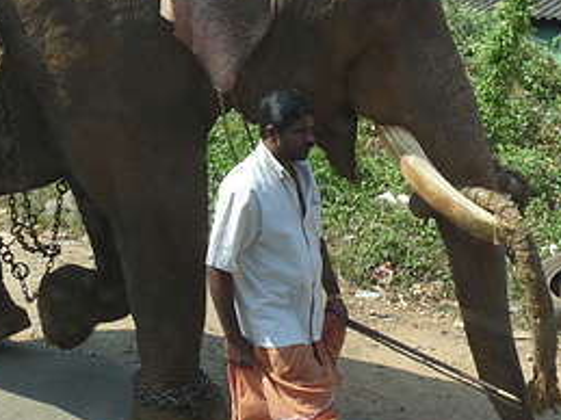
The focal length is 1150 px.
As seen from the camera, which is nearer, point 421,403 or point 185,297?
point 185,297

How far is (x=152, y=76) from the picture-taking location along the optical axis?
4.35 meters

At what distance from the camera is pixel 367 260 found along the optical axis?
747cm

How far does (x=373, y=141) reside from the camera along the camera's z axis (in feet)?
29.8

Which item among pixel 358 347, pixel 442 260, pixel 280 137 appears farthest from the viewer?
pixel 442 260

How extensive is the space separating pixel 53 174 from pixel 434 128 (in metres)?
1.68

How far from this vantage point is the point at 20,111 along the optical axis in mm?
4654

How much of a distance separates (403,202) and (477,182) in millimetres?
3935

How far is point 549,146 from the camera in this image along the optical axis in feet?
32.0

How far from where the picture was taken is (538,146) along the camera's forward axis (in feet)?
31.8

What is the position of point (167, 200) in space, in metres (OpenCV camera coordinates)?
(-0.44, -0.04, 4.45)

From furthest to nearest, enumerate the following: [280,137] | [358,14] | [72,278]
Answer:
1. [72,278]
2. [358,14]
3. [280,137]

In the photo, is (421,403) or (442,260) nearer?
(421,403)

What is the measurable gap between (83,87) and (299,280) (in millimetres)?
1273

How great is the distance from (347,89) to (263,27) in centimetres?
46

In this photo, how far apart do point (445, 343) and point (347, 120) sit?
2282 mm

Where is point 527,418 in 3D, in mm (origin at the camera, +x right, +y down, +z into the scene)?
(887, 751, 4423)

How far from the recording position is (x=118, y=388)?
5231 millimetres

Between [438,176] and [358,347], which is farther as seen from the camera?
[358,347]

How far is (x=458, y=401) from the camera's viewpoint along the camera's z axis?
5.52 metres

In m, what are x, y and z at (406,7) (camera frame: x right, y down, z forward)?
(0.47, -0.76, 4.30)

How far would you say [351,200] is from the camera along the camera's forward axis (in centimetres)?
823

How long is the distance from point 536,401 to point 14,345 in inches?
107
